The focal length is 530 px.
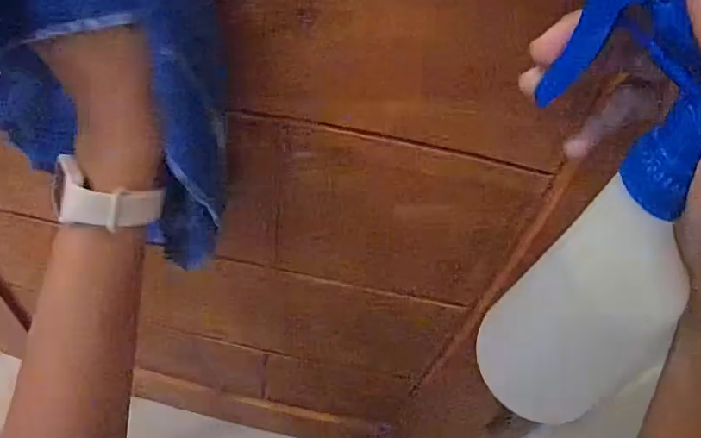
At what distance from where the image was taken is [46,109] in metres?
0.289

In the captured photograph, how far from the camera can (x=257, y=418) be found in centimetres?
67.3

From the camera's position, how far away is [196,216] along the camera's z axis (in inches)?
10.93

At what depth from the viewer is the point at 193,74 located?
0.227 meters

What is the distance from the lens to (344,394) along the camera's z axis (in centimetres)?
58.8

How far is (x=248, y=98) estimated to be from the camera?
27.8 centimetres

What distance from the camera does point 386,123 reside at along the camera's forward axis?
0.286m

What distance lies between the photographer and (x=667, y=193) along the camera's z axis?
0.172 metres

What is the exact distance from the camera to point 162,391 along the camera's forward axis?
638mm
